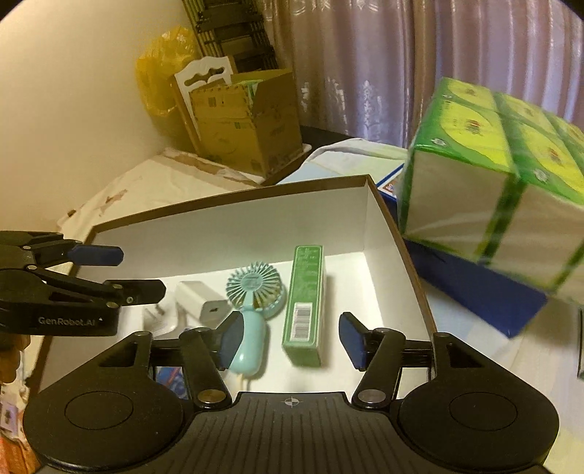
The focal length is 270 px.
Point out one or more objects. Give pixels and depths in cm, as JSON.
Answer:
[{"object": "wrapped green tissue pack", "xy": [492, 204], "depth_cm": 15.6}, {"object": "blue box", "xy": [474, 287], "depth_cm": 23.4}, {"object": "green carton", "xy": [304, 306], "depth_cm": 24.1}, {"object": "teal hand fan", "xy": [255, 287], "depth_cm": 28.9}]

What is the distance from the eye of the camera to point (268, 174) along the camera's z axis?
1093mm

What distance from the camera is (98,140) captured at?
1.108 metres

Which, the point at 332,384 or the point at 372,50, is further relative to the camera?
the point at 372,50

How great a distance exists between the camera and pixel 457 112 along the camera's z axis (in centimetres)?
19.6

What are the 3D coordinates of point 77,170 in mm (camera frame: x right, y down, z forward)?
(-1144, -447, 1099)

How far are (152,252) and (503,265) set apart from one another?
0.389 meters

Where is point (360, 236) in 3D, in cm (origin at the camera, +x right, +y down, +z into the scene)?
(8.4, -1.9, 32.0)

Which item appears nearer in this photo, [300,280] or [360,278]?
[300,280]

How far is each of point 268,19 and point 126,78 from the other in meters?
0.932

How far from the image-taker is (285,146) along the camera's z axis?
1099 millimetres

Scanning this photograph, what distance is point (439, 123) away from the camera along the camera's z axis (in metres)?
0.183

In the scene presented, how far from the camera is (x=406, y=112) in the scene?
3.679 feet

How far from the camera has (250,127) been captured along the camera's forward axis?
93.8 cm

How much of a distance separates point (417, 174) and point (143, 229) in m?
0.292

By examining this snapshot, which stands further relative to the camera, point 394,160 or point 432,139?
point 394,160

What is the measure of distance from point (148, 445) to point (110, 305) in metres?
0.125

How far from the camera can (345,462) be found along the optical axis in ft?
0.125
